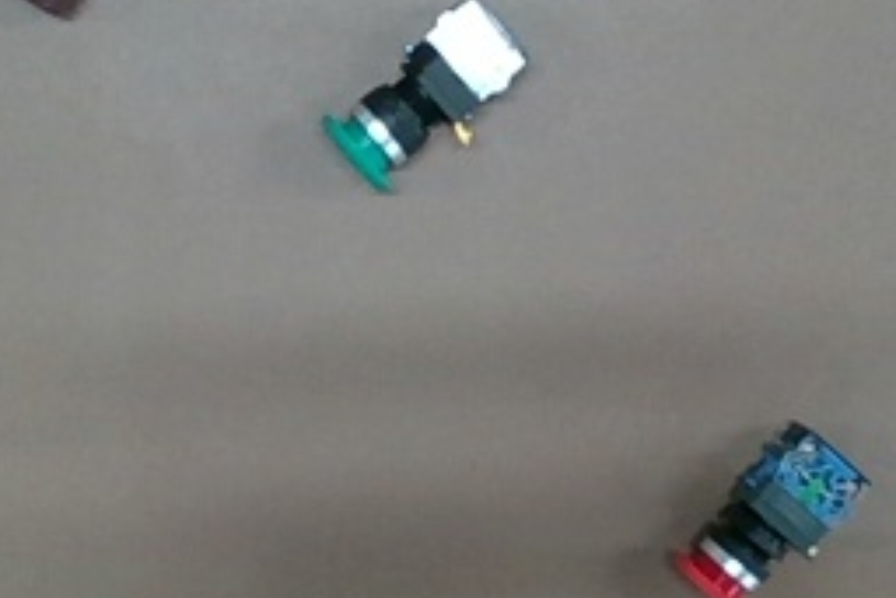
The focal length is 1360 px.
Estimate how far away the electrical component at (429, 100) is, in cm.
51.6
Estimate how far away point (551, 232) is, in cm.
55.0
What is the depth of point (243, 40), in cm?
53.7
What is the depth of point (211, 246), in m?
0.550
